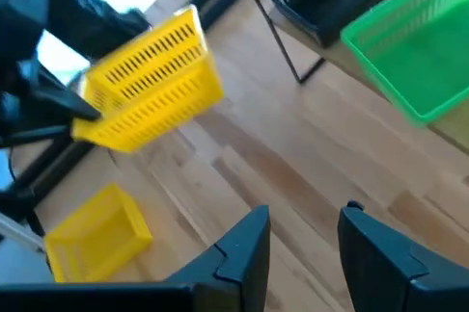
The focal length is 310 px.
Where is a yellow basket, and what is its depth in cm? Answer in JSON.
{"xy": [155, 91], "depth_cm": 29.5}
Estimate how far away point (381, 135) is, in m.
0.45
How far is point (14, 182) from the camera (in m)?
0.60
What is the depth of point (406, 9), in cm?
29.4
